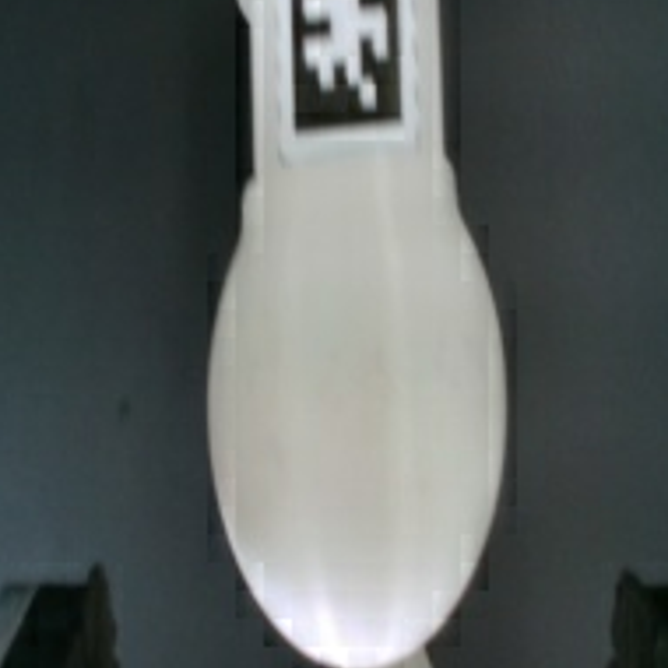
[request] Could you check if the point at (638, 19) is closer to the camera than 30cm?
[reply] Yes
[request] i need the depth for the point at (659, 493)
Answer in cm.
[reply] 15.2cm
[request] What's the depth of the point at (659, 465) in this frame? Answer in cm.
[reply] 15.2cm
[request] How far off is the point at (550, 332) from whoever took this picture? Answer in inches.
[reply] 5.9in
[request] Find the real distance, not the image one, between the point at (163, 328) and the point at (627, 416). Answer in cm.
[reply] 12.4cm
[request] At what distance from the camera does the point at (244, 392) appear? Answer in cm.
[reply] 10.0cm
